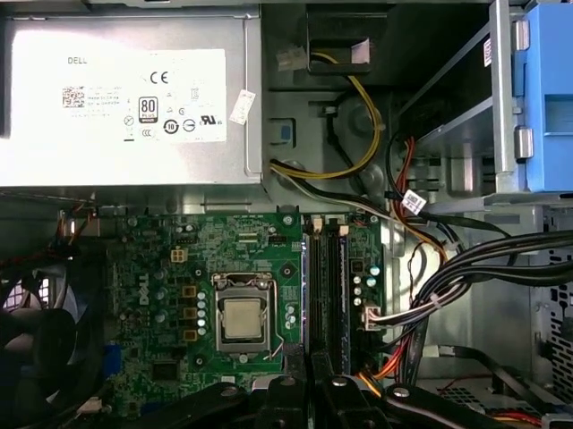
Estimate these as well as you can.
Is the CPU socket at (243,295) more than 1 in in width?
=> Yep
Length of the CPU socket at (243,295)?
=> 6.6 cm
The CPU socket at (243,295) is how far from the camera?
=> 29.4 cm
